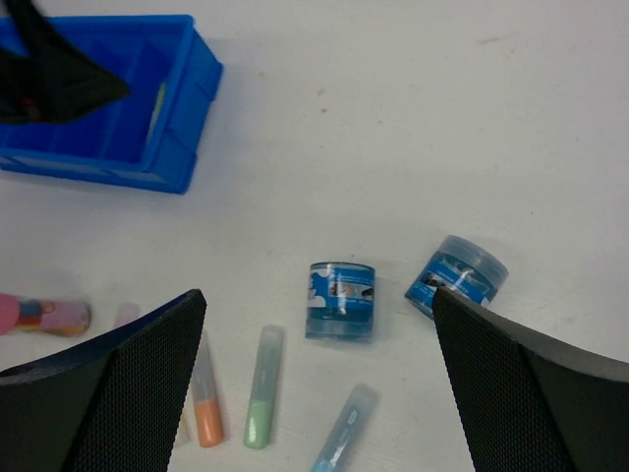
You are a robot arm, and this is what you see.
Which one is closer up, pixel 615,65 or pixel 104,216?
pixel 615,65

How much distance separates the camera from pixel 57,392? I need it in centimeters.
6.7 centimetres

In three-dimensional space, how far apart are pixel 186,189 and pixel 167,60? I need it in centimeters.
18.8 centimetres

Looking at this photo, what's the depth of pixel 186,189? I need it in centimeters.
48.4 centimetres

Depth-wise, which is further back, pixel 422,81 or pixel 167,60?
pixel 167,60

Checking: how far is pixel 323,218 from my camera right now? I need it in centimeters.
43.2 centimetres

